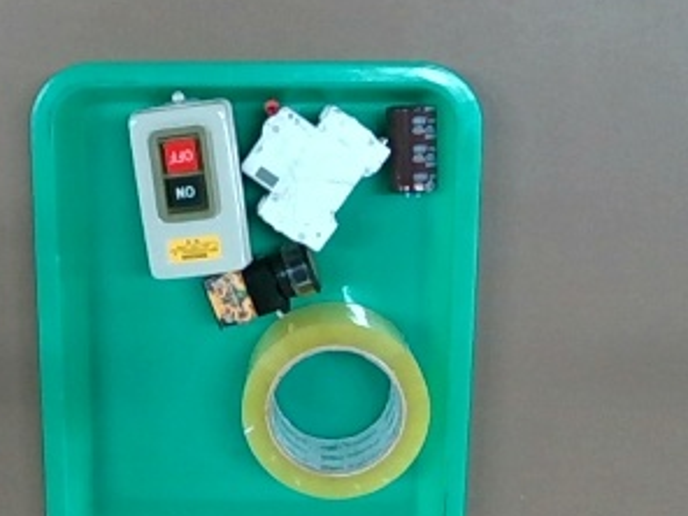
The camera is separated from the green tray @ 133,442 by 58.1 centimetres.
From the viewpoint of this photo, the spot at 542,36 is 55.2 centimetres away.
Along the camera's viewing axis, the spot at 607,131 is 56.7 centimetres out.
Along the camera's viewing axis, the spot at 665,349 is 59.8 centimetres out.
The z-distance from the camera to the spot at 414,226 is 56.7 centimetres.
